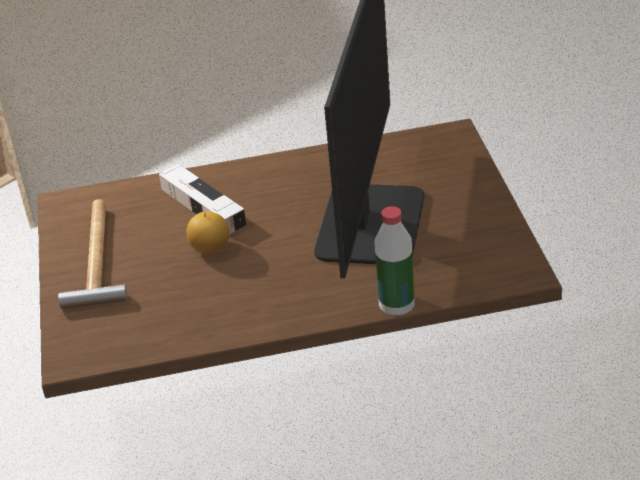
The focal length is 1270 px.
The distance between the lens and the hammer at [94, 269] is two hundred sixteen centimetres.
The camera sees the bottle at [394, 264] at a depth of one hundred ninety-eight centimetres.
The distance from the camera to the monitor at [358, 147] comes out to two hundred five centimetres.
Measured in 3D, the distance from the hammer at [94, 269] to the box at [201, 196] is twenty-five centimetres.
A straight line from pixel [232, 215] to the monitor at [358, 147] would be thirty centimetres long.
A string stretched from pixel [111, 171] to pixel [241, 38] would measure seventy-nine centimetres.
